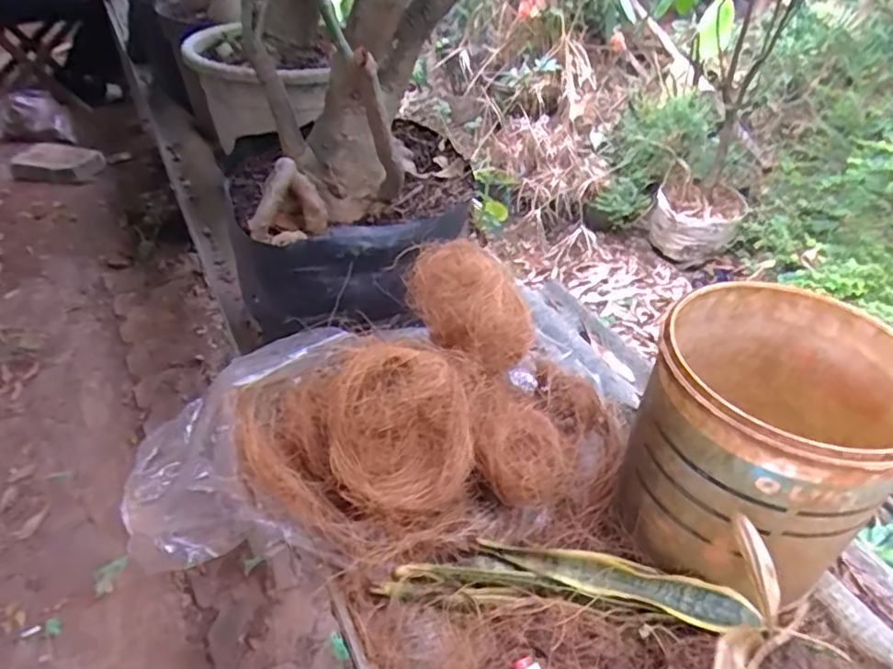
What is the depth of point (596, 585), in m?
0.44
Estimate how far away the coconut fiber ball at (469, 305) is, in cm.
56.3
